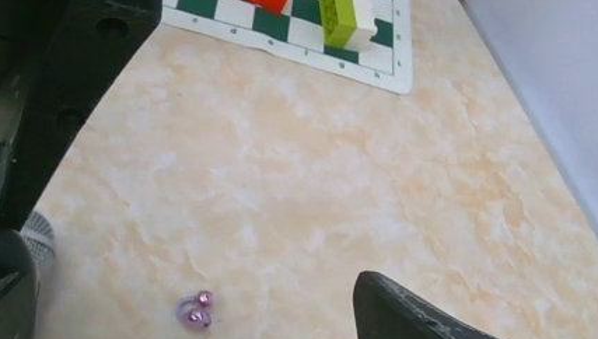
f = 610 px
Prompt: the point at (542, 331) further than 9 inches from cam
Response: yes

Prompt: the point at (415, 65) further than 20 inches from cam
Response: yes

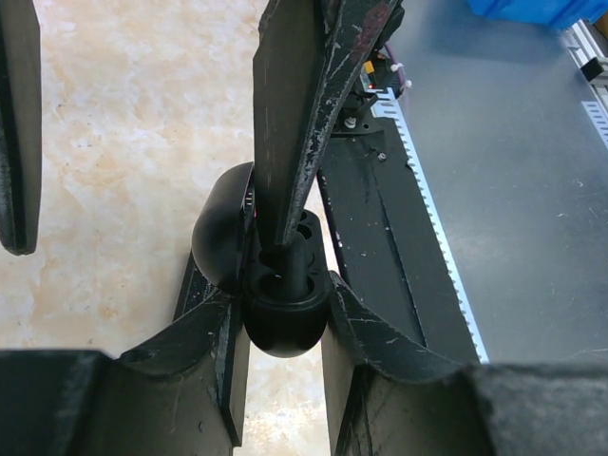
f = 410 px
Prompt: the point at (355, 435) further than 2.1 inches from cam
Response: yes

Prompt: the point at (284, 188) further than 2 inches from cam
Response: yes

